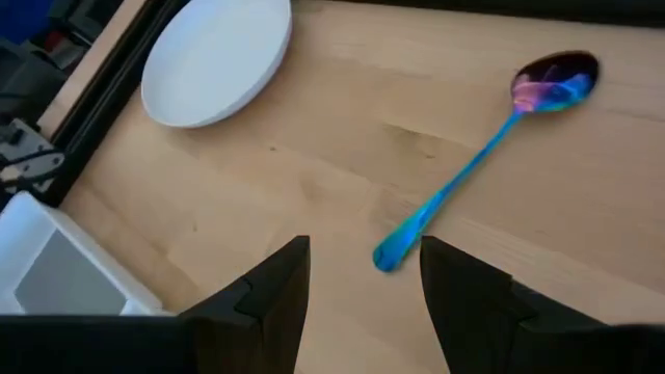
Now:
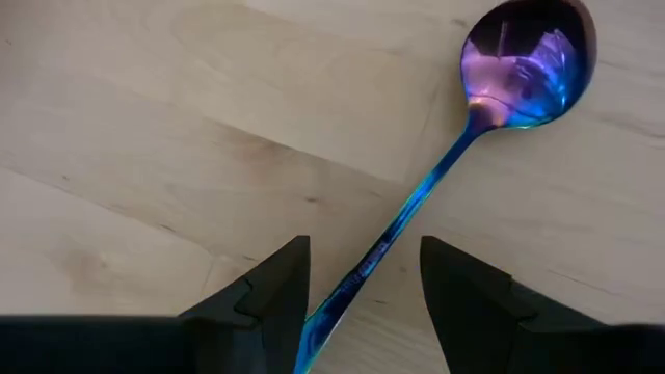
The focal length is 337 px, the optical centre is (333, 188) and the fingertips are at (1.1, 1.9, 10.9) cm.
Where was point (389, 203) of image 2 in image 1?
[468, 157]
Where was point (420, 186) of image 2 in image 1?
[486, 146]
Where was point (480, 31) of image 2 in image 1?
[523, 72]
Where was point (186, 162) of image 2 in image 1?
[364, 140]
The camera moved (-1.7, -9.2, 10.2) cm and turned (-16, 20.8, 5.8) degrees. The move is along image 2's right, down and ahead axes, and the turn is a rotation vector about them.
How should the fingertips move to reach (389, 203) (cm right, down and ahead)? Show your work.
In image 1: (468, 157)
Lens distortion: small
With the camera's turn undone = (468, 157) rotated by (16, -20.8, -5.8) degrees = (335, 55)
Parallax in y = 55 - 203 = -148 px
Pixels from centre = 55 - 188 = -133 px
Depth = (focal length * move down - pixels from centre * move ahead) / parallax = (337 * (-9.2) - (-133) * 10.2) / (-148) = (-3100.4 - (-1356.6)) / (-148) = -1743.8 / (-148) = 11.8 cm
Right of the camera = (x - centre x) * depth / focal length = (389 - 333) * 11.8 / 337 = 2.0 cm
Down from the camera = (y - centre y) * depth / focal length = (203 - 188) * 11.8 / 337 = 0.5 cm
From the fingertips = (right, down, depth) - fingertips = (2.0, 0.5, 11.8) - (1.1, 1.9, 10.9) = (0.9, -1.4, 0.9) cm
Between the fingers? maybe
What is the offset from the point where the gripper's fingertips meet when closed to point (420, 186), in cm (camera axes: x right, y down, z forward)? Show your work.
In image 1: (486, 146)
Lens distortion: small
With the camera's turn undone = (486, 146) rotated by (16, -20.8, -5.8) degrees = (351, 43)
Parallax in y = 43 - 186 = -143 px
Pixels from centre = 43 - 188 = -145 px
Depth = (focal length * move down - pixels from centre * move ahead) / parallax = (337 * (-9.2) - (-145) * 10.2) / (-143) = (-3100.4 - (-1479)) / (-143) = -1621.4 / (-143) = 11.3 cm
Right of the camera = (x - centre x) * depth / focal length = (420 - 333) * 11.3 / 337 = 2.9 cm
Down from the camera = (y - centre y) * depth / focal length = (186 - 188) * 11.3 / 337 = -0.1 cm
From the fingertips = (right, down, depth) - fingertips = (2.9, -0.1, 11.3) - (1.1, 1.9, 10.9) = (1.8, -2.0, 0.4) cm
Between the fingers? maybe
